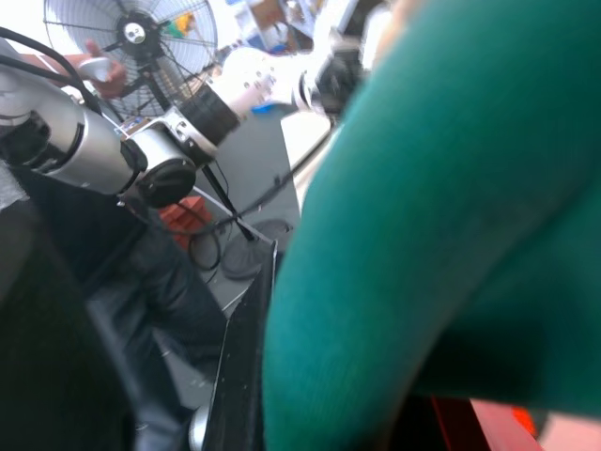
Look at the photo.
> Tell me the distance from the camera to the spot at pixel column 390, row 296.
5.0 centimetres.
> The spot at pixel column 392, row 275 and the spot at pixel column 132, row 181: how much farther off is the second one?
30.1 centimetres.
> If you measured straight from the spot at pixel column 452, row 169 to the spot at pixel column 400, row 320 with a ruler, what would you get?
2.2 centimetres.
